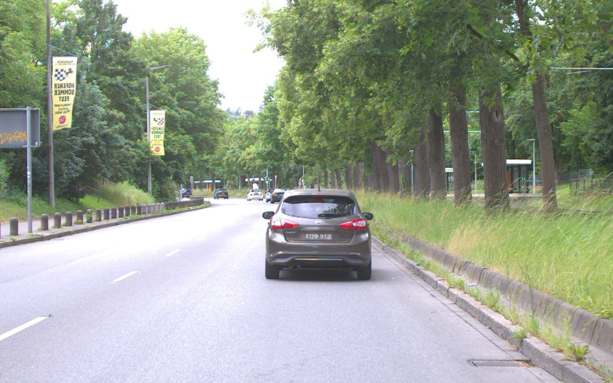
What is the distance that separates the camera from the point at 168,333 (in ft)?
47.8

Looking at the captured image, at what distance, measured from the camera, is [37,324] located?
15370 mm

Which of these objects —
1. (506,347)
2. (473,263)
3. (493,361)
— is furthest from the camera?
(473,263)

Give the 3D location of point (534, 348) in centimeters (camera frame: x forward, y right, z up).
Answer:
(1299, 212, -145)

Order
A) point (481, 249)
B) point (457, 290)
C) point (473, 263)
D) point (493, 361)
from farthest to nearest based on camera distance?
point (481, 249), point (473, 263), point (457, 290), point (493, 361)

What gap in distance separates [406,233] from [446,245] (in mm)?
9709

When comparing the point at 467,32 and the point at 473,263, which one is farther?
the point at 467,32

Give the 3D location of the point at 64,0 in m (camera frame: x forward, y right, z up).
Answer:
(77.68, -13.36, 10.49)

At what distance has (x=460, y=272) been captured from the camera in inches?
838

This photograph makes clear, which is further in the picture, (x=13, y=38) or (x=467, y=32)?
(x=13, y=38)

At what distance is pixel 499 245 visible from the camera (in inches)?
946

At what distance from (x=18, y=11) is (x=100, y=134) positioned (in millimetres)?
7465

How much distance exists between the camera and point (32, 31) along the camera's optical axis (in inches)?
2782

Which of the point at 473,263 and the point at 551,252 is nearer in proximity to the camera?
the point at 551,252

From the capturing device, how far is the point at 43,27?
72.2 meters

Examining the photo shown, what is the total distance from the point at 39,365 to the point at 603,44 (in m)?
10.4

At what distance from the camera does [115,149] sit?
7705cm

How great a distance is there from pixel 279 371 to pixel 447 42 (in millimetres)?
20548

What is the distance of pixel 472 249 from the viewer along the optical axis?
24.2m

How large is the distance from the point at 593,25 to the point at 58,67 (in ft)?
163

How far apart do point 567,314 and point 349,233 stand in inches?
338

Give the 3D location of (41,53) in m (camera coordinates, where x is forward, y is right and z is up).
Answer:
(67.40, -12.73, 6.59)

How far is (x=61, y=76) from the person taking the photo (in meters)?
73.4
